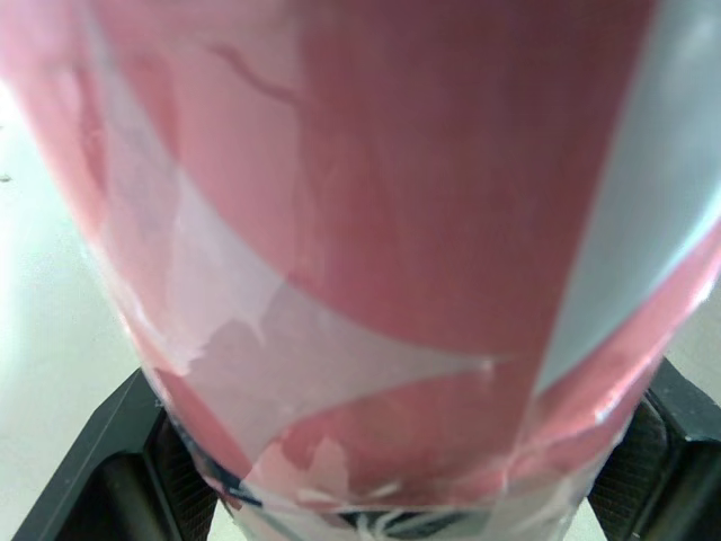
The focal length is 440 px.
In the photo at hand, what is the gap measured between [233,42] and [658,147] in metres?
0.06

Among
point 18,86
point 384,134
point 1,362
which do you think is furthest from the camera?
point 1,362

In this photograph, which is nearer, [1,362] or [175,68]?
[175,68]

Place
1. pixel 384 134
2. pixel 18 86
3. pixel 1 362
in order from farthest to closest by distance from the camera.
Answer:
pixel 1 362
pixel 18 86
pixel 384 134

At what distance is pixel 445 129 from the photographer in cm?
4.3

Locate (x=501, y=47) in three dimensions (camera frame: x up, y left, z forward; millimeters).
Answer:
(22, -14, 43)

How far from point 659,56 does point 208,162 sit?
0.209 feet

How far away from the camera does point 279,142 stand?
43 mm

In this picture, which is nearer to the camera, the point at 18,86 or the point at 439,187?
the point at 439,187

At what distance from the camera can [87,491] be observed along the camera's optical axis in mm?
54

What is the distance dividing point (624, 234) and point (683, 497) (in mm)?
38

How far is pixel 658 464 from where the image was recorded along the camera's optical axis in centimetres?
6.0

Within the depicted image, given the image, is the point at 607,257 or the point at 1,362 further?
the point at 1,362

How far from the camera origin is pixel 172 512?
0.07m

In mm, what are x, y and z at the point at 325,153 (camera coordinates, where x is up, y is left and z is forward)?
(11, 4, 43)

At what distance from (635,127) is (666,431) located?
0.04 meters

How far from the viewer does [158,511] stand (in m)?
0.06

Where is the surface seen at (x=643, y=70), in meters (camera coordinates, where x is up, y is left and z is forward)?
(0.027, -0.038, 0.059)

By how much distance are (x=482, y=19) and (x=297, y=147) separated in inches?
0.87

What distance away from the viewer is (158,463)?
0.199 feet

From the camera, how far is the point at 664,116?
62 mm

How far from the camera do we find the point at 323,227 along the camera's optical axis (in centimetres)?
4.3

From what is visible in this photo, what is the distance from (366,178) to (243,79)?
0.02 m
